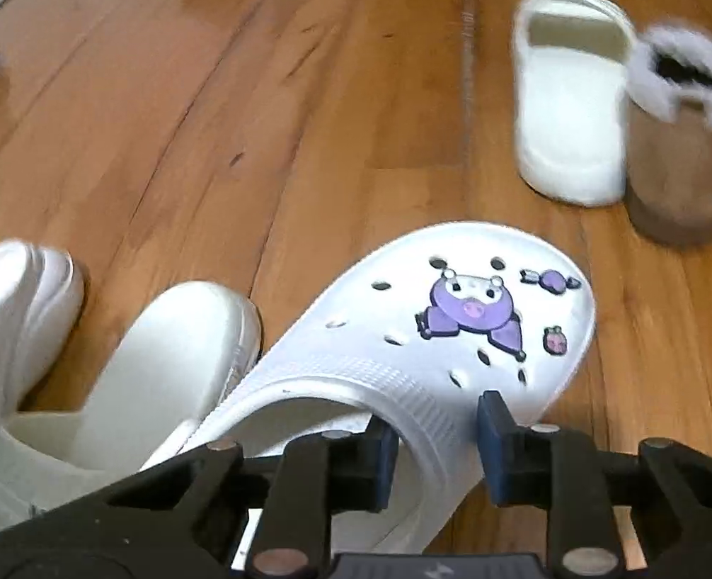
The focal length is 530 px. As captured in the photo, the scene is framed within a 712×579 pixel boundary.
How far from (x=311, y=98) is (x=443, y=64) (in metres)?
0.12

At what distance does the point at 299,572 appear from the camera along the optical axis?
0.185 ft

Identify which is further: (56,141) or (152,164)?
(56,141)

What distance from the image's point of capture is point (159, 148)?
461 mm

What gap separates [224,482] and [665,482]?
7.1 cm

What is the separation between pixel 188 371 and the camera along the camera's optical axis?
0.917 feet

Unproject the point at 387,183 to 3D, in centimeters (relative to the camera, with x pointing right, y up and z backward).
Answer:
(2.1, 7.4, -36.4)

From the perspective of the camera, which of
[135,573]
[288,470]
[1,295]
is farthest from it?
[1,295]

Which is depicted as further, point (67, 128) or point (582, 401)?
point (67, 128)

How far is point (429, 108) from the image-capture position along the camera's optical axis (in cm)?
40.4

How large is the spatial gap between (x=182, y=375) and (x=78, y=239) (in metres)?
0.22

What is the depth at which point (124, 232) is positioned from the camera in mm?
405

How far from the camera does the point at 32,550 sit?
54mm

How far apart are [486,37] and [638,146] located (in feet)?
0.81

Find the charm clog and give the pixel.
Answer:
[433,353]

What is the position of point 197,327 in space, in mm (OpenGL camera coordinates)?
(-93, -22, -296)

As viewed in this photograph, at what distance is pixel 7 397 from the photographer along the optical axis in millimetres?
294

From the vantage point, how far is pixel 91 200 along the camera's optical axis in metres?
0.45
